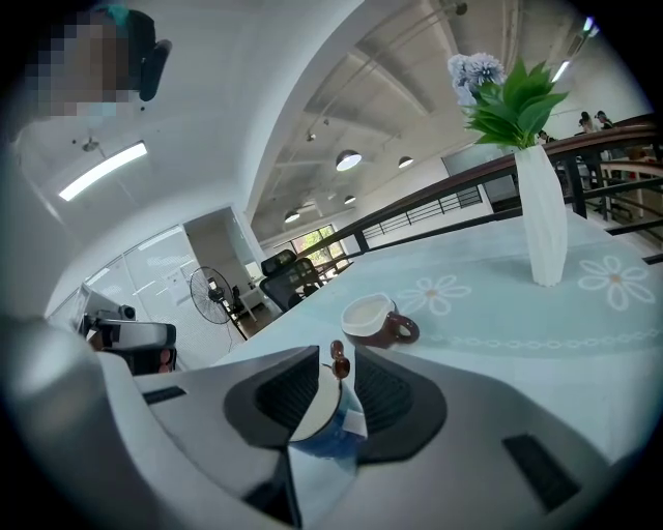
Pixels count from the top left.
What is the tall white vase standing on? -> The vase is standing on the table with the pale, flower-patterned top.
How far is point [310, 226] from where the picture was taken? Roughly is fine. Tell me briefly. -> Roughly 20ft.
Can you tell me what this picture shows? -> It is a wide-angle view from a gripper over a pale table with a vase of flowers and a cup on it, in a bright room with a fan, office chairs and a railing.
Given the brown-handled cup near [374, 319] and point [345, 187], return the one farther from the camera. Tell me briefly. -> Probably point [345, 187].
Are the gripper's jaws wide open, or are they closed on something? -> The jaws look closed around a blue and white object.
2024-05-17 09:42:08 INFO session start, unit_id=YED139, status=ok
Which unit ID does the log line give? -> The unit ID is YED139.
